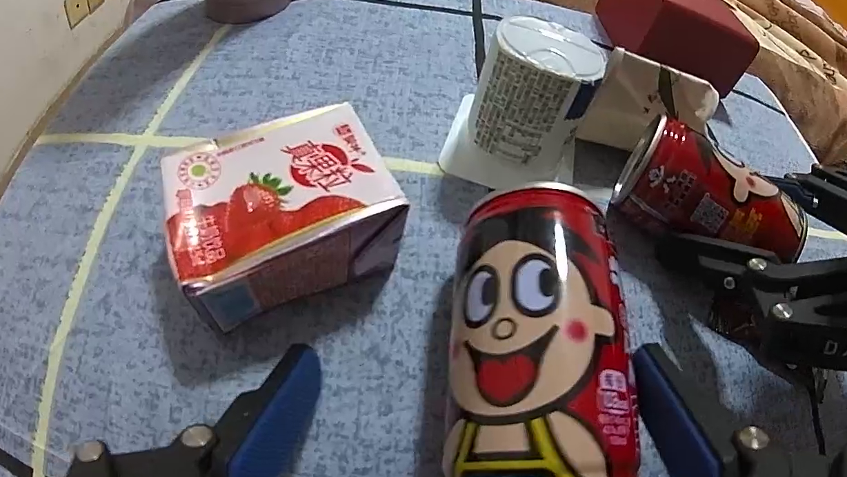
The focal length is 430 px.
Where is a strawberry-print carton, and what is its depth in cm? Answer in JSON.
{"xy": [285, 209], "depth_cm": 11.0}
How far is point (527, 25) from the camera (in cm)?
15.4
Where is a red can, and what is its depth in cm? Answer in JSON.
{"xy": [541, 387], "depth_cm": 8.5}
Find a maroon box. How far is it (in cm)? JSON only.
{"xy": [664, 16], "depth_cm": 23.4}
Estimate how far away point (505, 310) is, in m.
0.10
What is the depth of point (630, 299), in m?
0.16
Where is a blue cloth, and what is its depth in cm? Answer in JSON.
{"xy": [384, 44], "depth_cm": 22.5}
